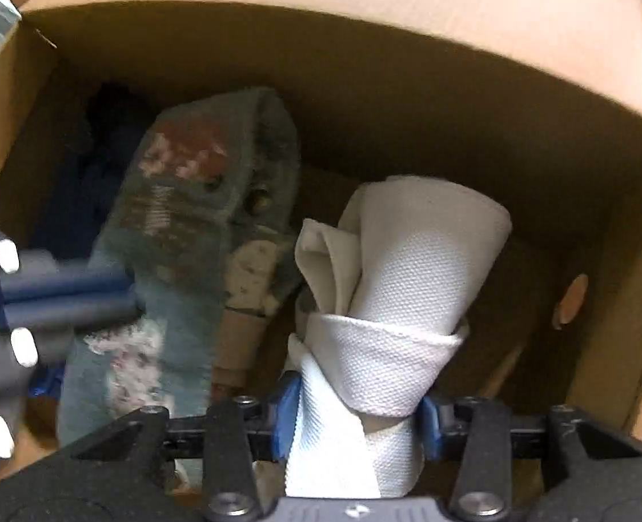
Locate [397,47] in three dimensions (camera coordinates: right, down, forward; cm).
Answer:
(2.2, -6.4, 11.5)

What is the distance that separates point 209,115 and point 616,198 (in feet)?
0.506

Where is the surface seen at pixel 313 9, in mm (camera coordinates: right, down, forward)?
(-4, -77, 116)

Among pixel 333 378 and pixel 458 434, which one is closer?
pixel 458 434

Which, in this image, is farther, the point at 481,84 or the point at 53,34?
the point at 53,34

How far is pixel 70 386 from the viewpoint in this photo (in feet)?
0.511

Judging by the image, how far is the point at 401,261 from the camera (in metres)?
0.121

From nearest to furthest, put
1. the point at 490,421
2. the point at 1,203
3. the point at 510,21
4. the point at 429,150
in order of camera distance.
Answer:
the point at 490,421, the point at 510,21, the point at 429,150, the point at 1,203

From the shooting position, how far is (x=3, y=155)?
0.187 meters

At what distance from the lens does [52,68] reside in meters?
0.194

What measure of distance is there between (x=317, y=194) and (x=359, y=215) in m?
0.056

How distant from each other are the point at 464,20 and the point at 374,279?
0.084 metres

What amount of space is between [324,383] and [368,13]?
11.1cm

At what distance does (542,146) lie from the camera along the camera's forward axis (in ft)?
0.398

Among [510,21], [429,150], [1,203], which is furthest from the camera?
[1,203]

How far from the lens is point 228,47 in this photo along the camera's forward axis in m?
0.144

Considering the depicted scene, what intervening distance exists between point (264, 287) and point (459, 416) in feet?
0.340

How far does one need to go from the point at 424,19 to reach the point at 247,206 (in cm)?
9.7

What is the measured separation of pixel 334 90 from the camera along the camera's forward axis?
0.144m

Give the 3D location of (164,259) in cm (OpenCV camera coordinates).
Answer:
(-6.1, -0.1, 16.0)

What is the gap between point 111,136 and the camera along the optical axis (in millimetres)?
205

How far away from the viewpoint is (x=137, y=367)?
0.510 ft

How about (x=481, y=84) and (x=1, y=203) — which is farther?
(x=1, y=203)
